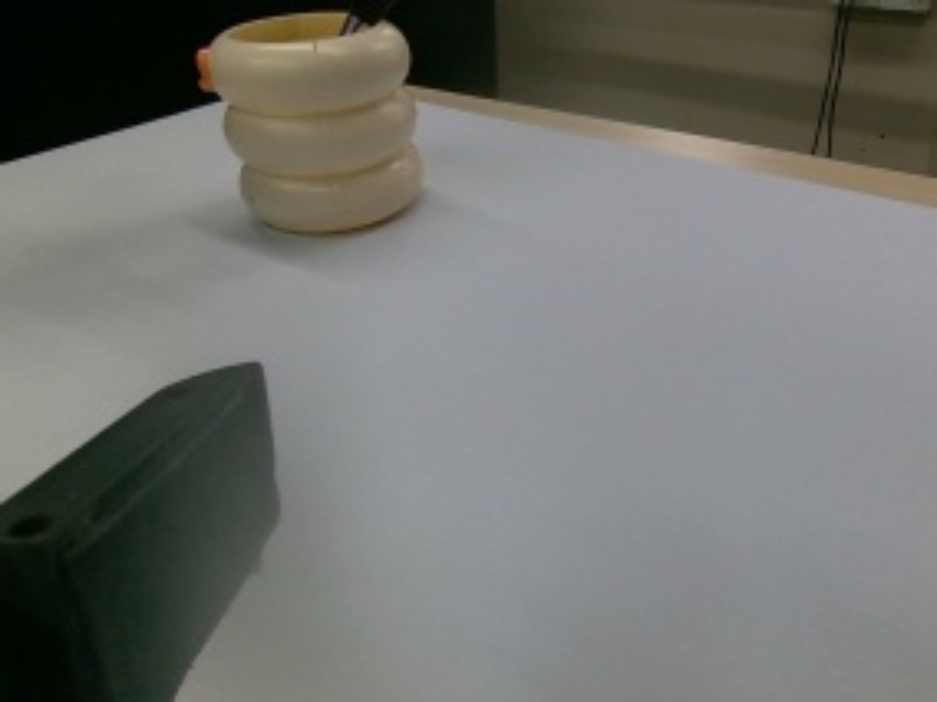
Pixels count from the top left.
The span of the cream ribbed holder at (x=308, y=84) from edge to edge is 98 millimetres.
